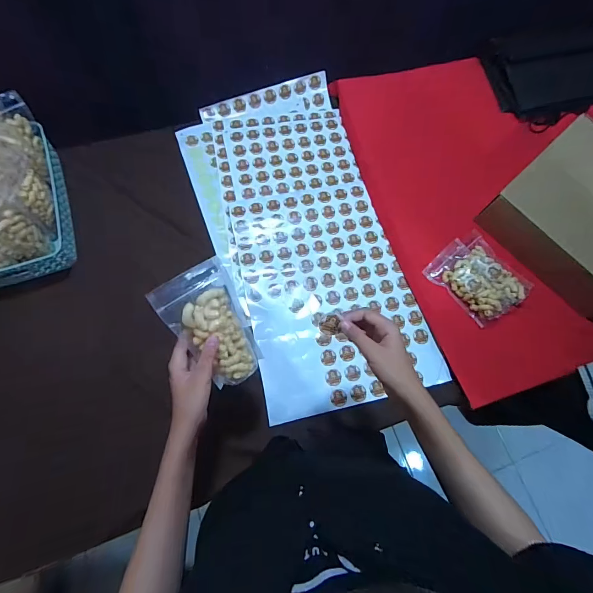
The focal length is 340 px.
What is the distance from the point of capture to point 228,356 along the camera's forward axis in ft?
1.49

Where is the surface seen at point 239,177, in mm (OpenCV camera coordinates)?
(-129, -271, 763)

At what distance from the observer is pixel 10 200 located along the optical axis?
56.7 cm

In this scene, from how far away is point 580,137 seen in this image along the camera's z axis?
64.9cm

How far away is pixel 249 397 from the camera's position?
2.095 feet

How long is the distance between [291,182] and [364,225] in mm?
192

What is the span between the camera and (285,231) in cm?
72.9

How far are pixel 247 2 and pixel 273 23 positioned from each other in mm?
83

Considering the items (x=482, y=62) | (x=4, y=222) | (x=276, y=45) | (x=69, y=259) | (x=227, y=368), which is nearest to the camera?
(x=227, y=368)

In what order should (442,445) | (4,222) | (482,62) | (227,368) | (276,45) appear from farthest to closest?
(482,62)
(276,45)
(4,222)
(227,368)
(442,445)

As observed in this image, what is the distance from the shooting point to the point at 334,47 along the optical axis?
2.546ft

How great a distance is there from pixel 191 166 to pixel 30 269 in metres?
0.38

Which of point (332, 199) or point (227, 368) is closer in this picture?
point (227, 368)

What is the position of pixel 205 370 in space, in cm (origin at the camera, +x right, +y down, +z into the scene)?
(-11.0, 8.9, 41.4)

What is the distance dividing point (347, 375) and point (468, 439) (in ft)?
3.92

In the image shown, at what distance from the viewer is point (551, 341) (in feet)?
2.13

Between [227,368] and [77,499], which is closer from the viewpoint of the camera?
[227,368]

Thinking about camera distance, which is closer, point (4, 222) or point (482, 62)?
point (4, 222)

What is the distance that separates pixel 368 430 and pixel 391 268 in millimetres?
329

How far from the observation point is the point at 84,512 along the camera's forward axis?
0.68m

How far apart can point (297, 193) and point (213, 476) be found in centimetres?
59.1

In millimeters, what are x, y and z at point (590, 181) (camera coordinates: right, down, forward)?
(576, -226, 645)

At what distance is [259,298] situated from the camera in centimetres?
69.0
